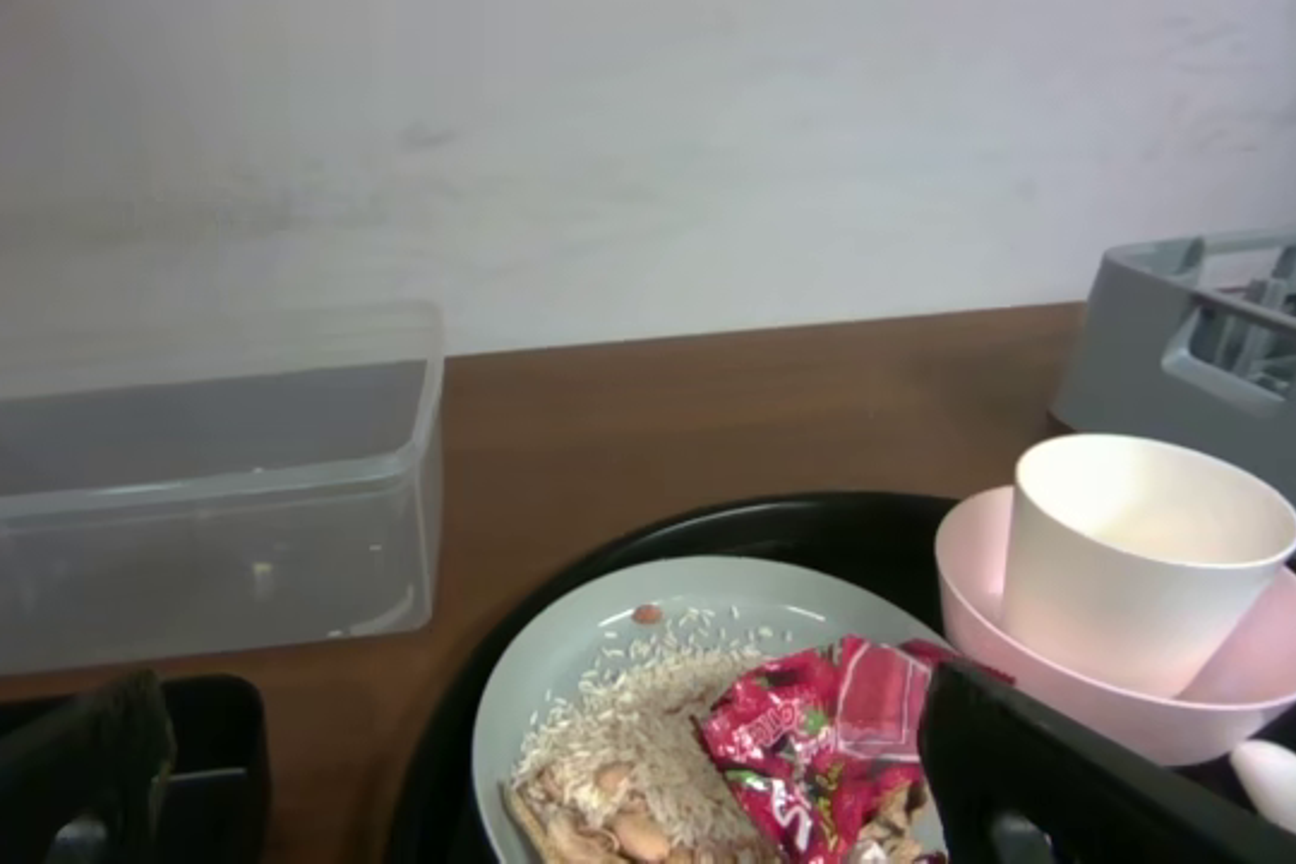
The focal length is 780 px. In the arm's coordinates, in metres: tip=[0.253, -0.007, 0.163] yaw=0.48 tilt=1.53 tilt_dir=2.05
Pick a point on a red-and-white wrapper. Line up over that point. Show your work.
Red-and-white wrapper: pixel (824, 735)
Going straight down, the gripper lands: below the image
Error right in the image: about 0.081 m
Error up in the image: about 0.106 m
Image right, in the arm's axes = (cos(yaw), sin(yaw)) = (cos(0.48), sin(0.48)) = (0.887, 0.462)
Image up, in the arm's axes = (-sin(yaw), cos(yaw)) = (-0.462, 0.887)
Move = error right * image right + error up * image up = 0.081 * (0.887, 0.462) + 0.106 * (-0.462, 0.887) = (0.023, 0.131) m
Target = tip + move = (0.253, -0.007) + (0.023, 0.131) = (0.276, 0.124) m
Length of the move = sqrt(0.023^2 + 0.131^2) = 0.133 m
Lined up already (within 0.02 m)? 0.133 >= 0.02, so no
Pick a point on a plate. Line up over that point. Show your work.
Plate: pixel (716, 598)
Going straight down, the gripper lands: below the image
Error right in the image: about 0.064 m
Error up in the image: about 0.201 m
Image right, in the arm's axes = (cos(yaw), sin(yaw)) = (cos(0.48), sin(0.48)) = (0.887, 0.462)
Image up, in the arm's axes = (-sin(yaw), cos(yaw)) = (-0.462, 0.887)
Move = error right * image right + error up * image up = 0.064 * (0.887, 0.462) + 0.201 * (-0.462, 0.887) = (-0.036, 0.208) m
Target = tip + move = (0.253, -0.007) + (-0.036, 0.208) = (0.217, 0.201) m
Length of the move = sqrt((-0.036)^2 + 0.208^2) = 0.211 m
Lined up already (within 0.02 m)? 0.211 >= 0.02, so no
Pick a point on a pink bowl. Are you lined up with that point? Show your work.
Pink bowl: pixel (973, 577)
Going straight down, the gripper lands: below the image
Error right in the image: about 0.161 m
Error up in the image: about 0.177 m
Image right, in the arm's axes = (cos(yaw), sin(yaw)) = (cos(0.48), sin(0.48)) = (0.887, 0.462)
Image up, in the arm's axes = (-sin(yaw), cos(yaw)) = (-0.462, 0.887)
Move = error right * image right + error up * image up = 0.161 * (0.887, 0.462) + 0.177 * (-0.462, 0.887) = (0.061, 0.231) m
Target = tip + move = (0.253, -0.007) + (0.061, 0.231) = (0.314, 0.224) m
Length of the move = sqrt(0.061^2 + 0.231^2) = 0.239 m
Lined up (within 0.02 m)? 0.239 >= 0.02, so no
